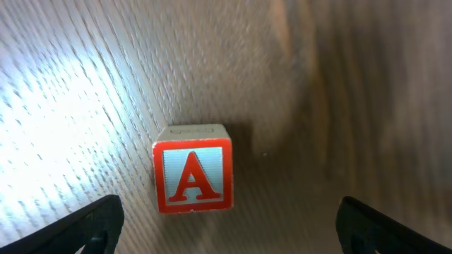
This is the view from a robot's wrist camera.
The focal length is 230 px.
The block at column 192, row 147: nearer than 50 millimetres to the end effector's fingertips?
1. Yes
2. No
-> 1
